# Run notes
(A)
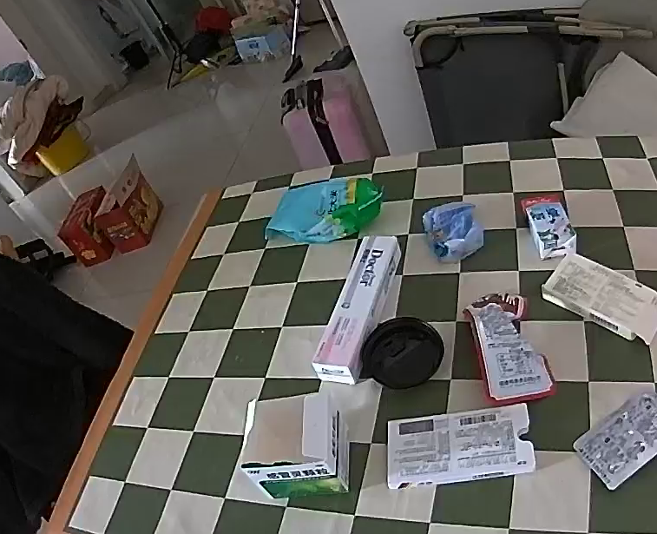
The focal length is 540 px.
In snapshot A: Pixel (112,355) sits 1.2 m from the camera.
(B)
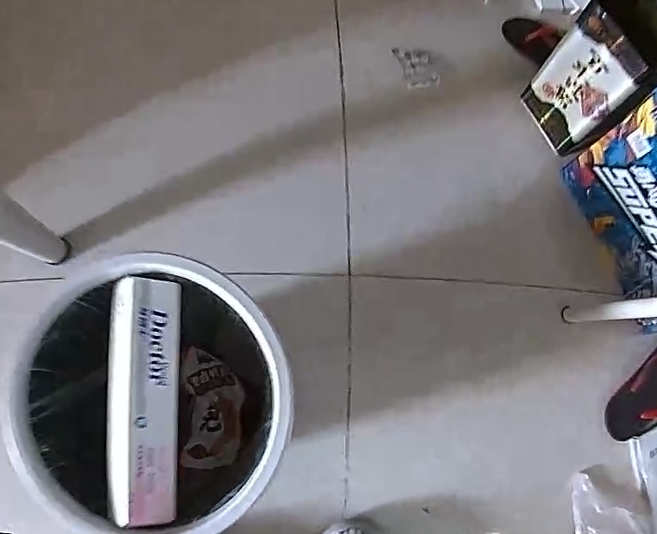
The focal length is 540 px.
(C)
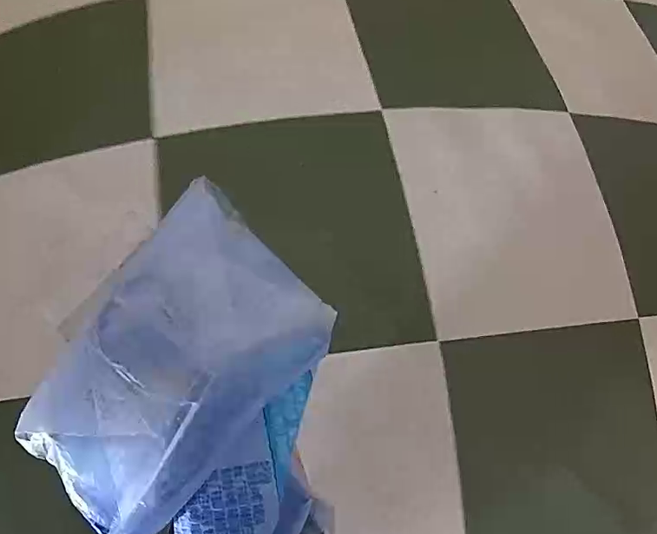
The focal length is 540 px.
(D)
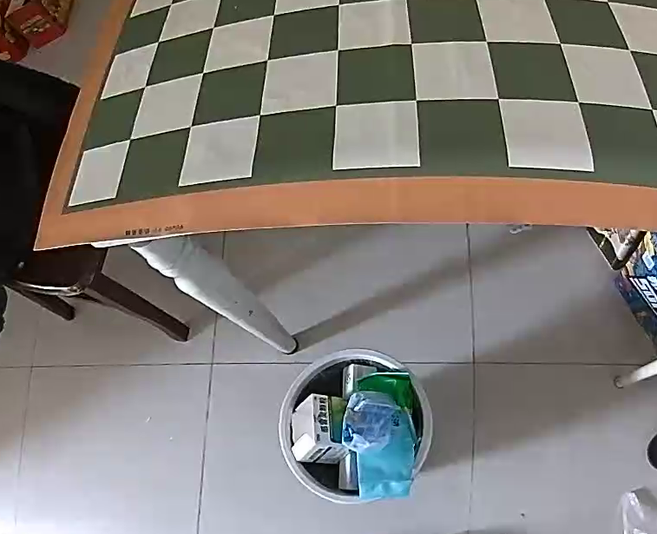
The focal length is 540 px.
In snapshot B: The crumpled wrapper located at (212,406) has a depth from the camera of 0.6 m.
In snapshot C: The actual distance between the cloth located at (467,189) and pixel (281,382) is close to 0.1 m.
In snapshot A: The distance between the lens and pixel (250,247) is 0.8 m.
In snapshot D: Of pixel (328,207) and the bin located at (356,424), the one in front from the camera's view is pixel (328,207).
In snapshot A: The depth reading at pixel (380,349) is 0.6 m.
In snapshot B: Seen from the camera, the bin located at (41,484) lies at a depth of 0.4 m.
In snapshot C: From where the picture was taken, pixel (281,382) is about 0.1 m away.
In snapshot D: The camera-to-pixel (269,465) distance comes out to 1.1 m.
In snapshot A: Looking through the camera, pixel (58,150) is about 3.5 m away.
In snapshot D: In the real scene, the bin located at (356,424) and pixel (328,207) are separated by 0.4 m, point to point.
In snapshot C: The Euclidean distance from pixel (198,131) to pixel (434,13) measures 0.1 m.
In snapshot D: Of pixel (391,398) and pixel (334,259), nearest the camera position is pixel (391,398).
